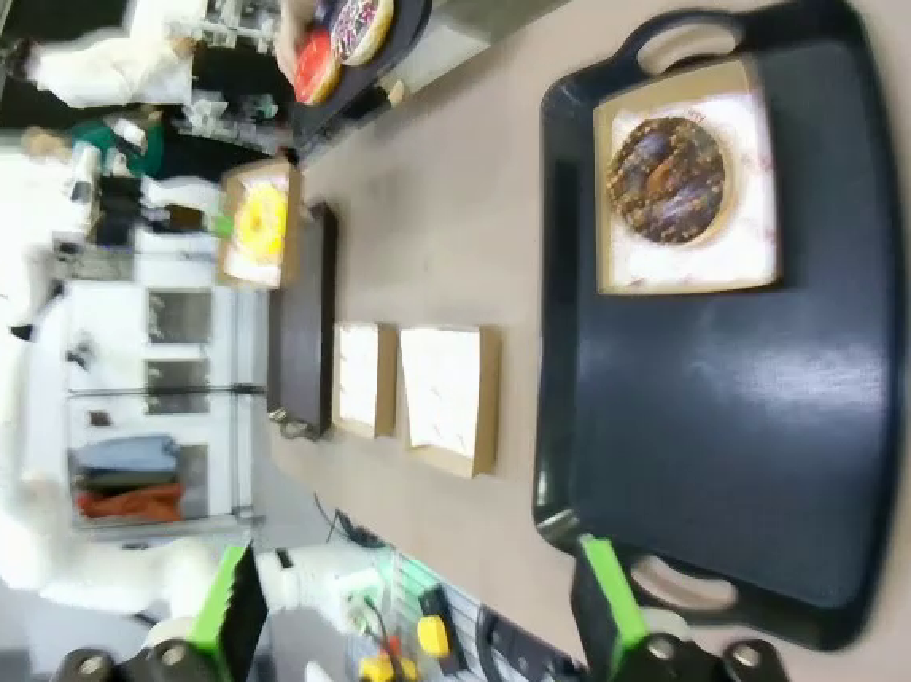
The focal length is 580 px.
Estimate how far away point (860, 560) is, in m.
0.249
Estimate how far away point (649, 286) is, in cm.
35.2
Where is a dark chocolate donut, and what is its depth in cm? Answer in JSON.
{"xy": [665, 174], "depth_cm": 32.7}
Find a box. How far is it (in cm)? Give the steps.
Pixel: (450, 364)
Endpoints: (450, 328), (450, 472)
Size in the image = 472 − 328 = 144 px
Physical size ≈ 14.7 cm
Distance = focal length × physical size ÷ size in the image = 580 × 14.7 ÷ 144 = 59.2 cm
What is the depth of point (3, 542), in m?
0.670
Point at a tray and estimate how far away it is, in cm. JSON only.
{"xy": [717, 430], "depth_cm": 33.9}
